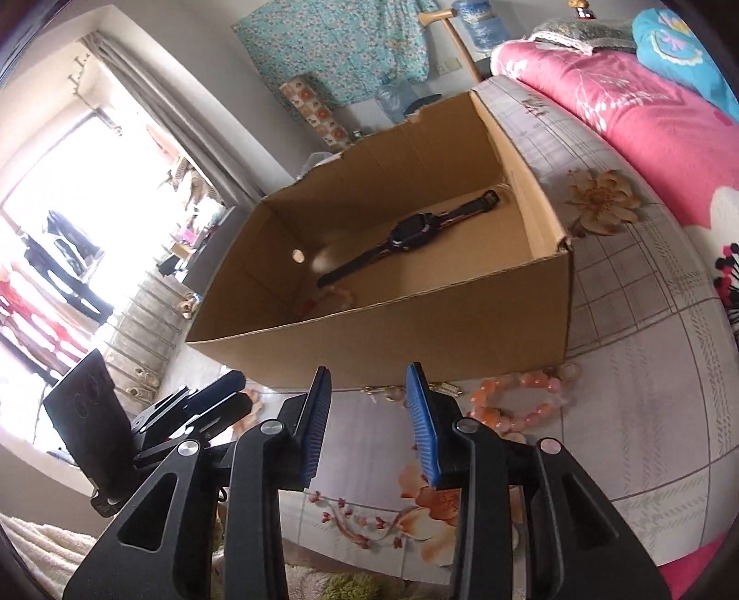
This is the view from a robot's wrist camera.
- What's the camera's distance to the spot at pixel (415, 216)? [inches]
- 11.6 in.
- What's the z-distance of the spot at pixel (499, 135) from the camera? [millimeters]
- 148 mm.
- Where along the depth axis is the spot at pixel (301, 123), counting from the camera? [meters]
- 1.818 m.
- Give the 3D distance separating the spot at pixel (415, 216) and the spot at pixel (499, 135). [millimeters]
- 152 mm.
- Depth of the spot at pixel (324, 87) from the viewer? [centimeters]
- 160.6 cm.
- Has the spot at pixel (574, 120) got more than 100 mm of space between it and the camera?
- Yes.
